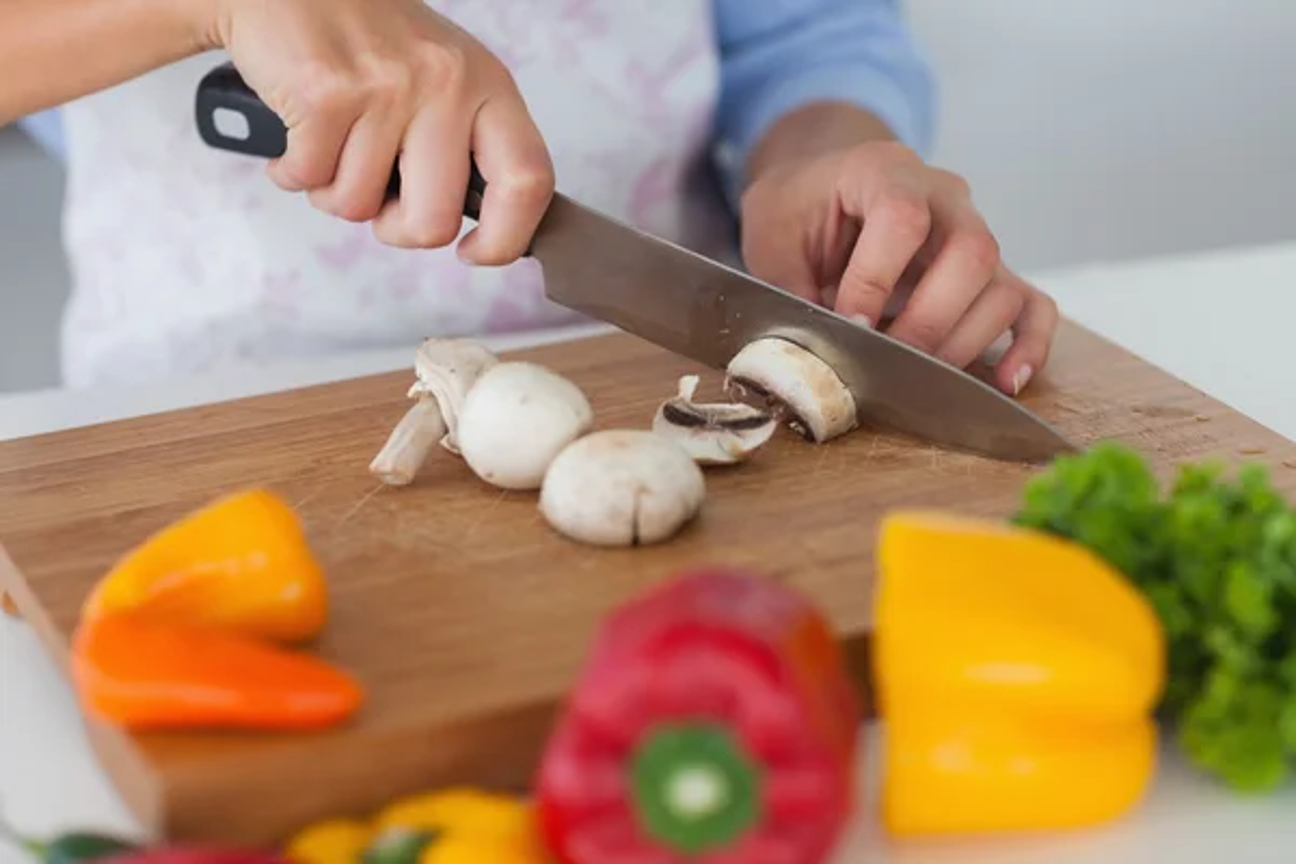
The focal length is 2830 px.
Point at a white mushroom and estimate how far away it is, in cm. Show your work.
Location: (623, 489)
Opposite edges: (541, 495), (705, 482)
Apparent span = √((705 − 541)² + (495 − 482)²) = 165 px
Physical span ≈ 4.9 cm
Distance from the camera = focal length × physical span / apparent span = 2830 × 4.9 / 165 = 84.0 cm
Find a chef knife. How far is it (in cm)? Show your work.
Location: (707, 303)
Opposite edges: (201, 102), (1063, 452)
Apparent span = √((1063 − 201)² + (452 − 102)²) = 930 px
Physical span ≈ 31.1 cm
Distance from the camera = focal length × physical span / apparent span = 2830 × 31.1 / 930 = 94.6 cm
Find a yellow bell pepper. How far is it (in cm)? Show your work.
Location: (1007, 681)
Opposite edges: (934, 513), (1072, 824)
Apparent span = √((1072 − 934)² + (824 − 513)²) = 340 px
Physical span ≈ 8.6 cm
Distance from the camera = focal length × physical span / apparent span = 2830 × 8.6 / 340 = 71.6 cm
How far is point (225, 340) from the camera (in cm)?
113.1
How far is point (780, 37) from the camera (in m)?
1.200
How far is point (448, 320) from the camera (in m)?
1.135
